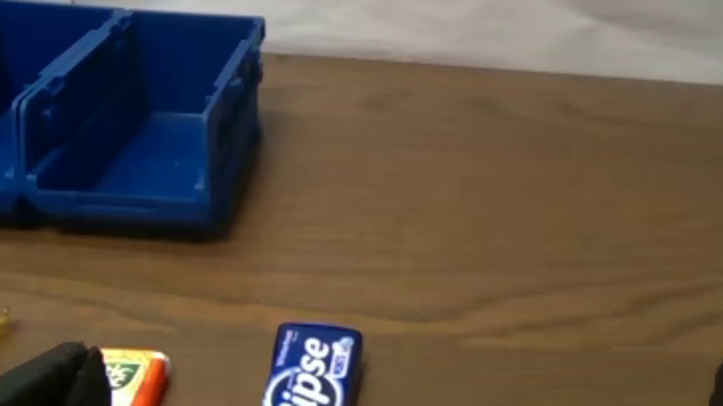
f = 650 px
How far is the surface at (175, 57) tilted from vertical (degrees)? 3
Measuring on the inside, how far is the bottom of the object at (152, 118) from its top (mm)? 80
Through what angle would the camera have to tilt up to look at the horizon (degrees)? 36
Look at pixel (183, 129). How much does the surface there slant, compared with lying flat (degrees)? 1
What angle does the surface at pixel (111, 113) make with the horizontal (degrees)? 88
